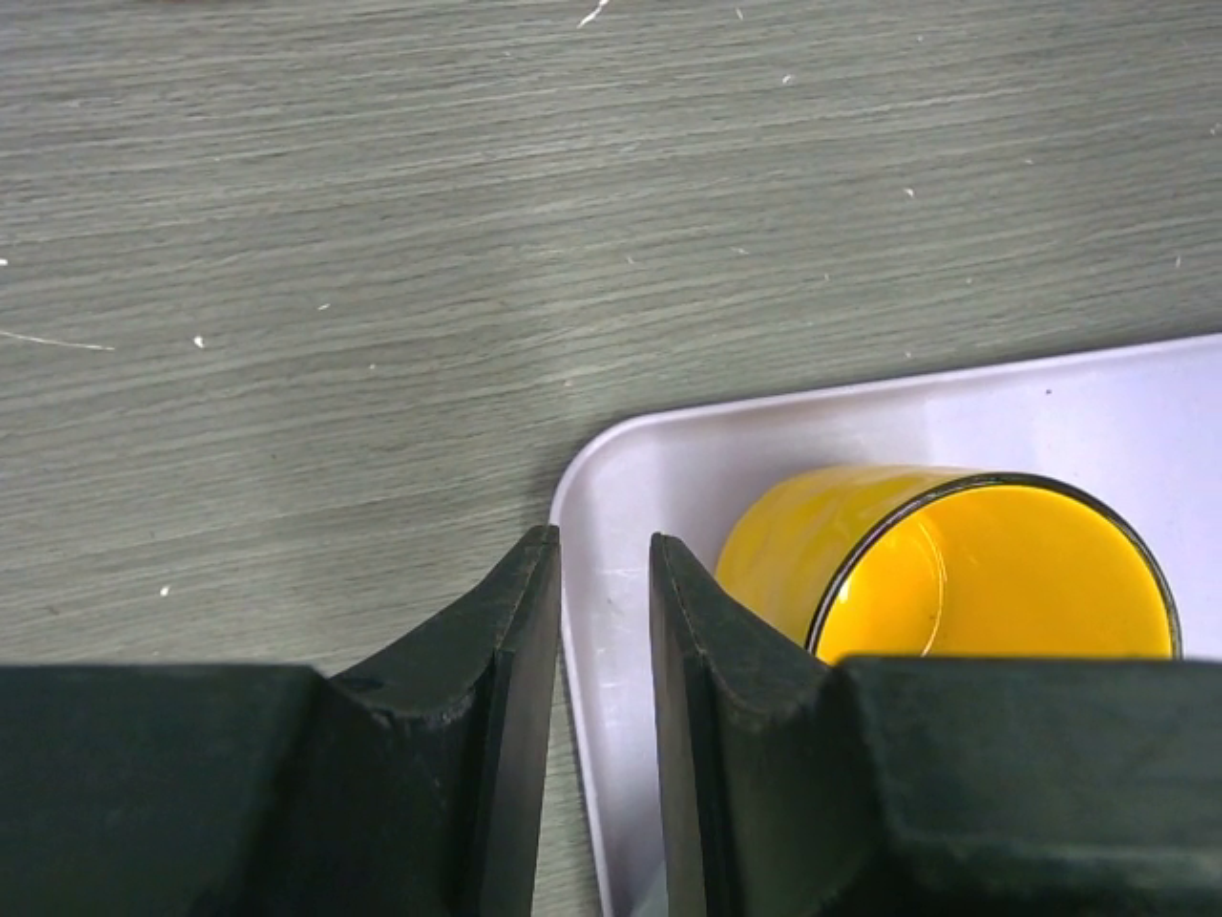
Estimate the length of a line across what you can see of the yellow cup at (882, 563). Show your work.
Physical span: about 10.9 cm
Edges: (716, 565), (1154, 560)
Span in pixels = sqrt((1154 - 716)^2 + (565 - 560)^2) = 438 px
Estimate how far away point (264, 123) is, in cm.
21.3
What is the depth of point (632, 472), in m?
0.23
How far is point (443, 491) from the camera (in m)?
0.23
